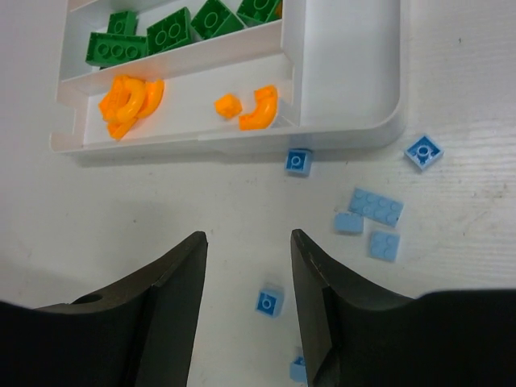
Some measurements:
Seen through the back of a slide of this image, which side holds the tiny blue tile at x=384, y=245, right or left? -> left
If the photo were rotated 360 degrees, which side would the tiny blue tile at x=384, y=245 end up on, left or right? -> right
